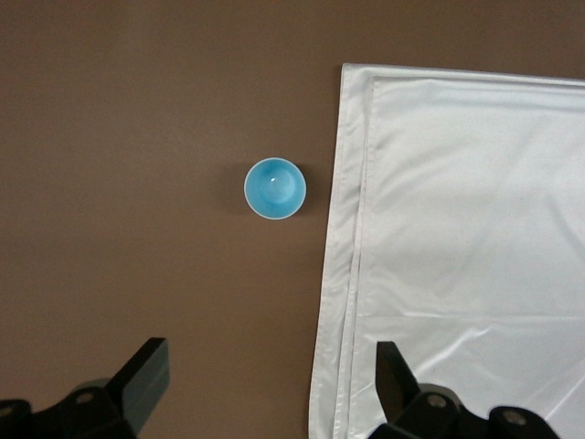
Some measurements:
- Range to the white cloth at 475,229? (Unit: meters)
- Roughly 0.532 m from the viewpoint.
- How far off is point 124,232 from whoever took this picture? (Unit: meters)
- 0.526 m or so.
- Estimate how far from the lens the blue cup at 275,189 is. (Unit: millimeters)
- The camera is 518 mm from the blue cup at 275,189.
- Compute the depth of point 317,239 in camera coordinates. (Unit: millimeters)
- 533 mm or so.
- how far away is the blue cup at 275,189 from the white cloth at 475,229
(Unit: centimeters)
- 30.7 cm or so.
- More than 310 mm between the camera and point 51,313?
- Yes.
